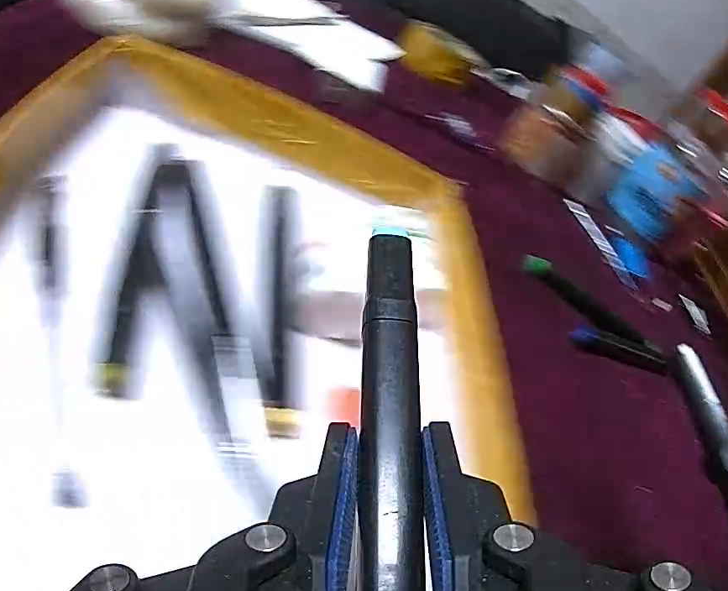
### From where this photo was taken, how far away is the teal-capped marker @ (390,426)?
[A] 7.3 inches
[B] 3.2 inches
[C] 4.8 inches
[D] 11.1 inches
C

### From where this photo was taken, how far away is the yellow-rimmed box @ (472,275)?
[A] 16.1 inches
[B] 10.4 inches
B

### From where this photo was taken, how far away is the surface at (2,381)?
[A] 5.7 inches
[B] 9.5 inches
A

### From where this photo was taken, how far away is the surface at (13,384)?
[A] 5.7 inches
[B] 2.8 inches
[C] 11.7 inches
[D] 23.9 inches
A

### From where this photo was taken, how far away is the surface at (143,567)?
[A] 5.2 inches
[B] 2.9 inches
A

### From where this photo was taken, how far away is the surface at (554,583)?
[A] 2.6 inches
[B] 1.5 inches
A

